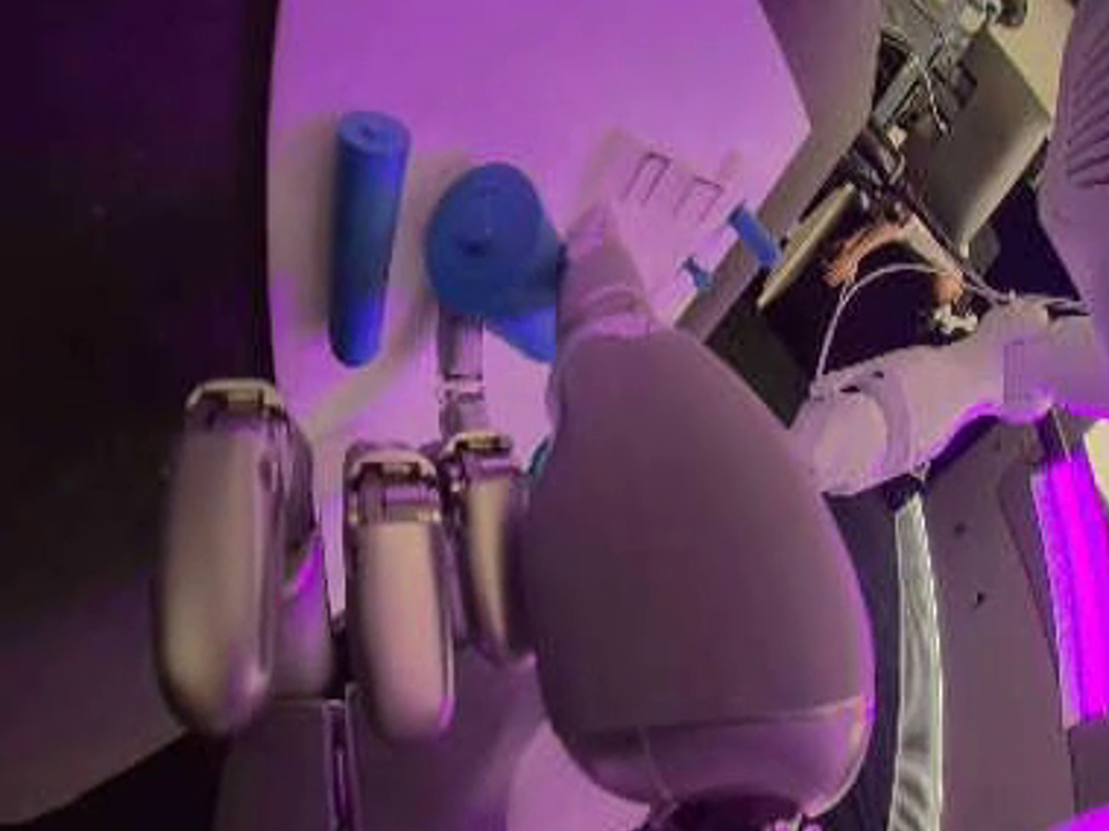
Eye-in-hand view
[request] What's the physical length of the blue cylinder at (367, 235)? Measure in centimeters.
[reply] 4.9
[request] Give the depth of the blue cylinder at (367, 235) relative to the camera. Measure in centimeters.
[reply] 7.2
